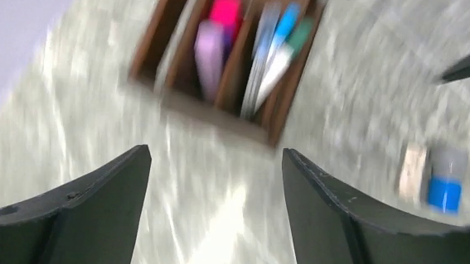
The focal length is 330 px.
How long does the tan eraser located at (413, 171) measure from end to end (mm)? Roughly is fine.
62 millimeters
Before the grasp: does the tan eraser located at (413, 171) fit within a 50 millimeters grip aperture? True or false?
True
